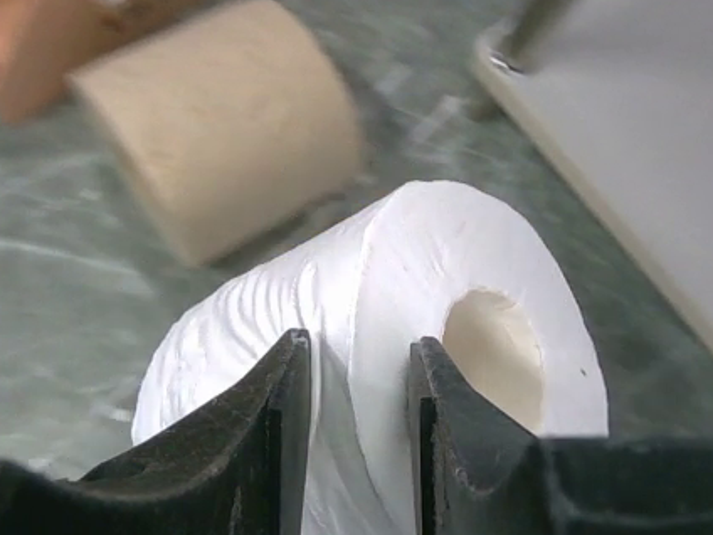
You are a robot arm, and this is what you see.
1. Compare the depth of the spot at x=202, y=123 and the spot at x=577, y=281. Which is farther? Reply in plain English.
For the spot at x=202, y=123 versus the spot at x=577, y=281, the deeper object is the spot at x=577, y=281.
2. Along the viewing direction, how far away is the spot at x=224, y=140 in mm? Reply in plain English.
From the viewpoint of this photo, the spot at x=224, y=140 is 310 millimeters away.
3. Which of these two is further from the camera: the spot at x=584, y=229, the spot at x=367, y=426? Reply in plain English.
Seen from the camera, of the spot at x=584, y=229 and the spot at x=367, y=426 the further one is the spot at x=584, y=229.
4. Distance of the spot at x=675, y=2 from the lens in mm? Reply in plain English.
The camera depth at the spot at x=675, y=2 is 421 millimeters.
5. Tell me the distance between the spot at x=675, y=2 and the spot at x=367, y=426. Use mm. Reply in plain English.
As the crow flies, the spot at x=675, y=2 to the spot at x=367, y=426 is 407 millimeters.
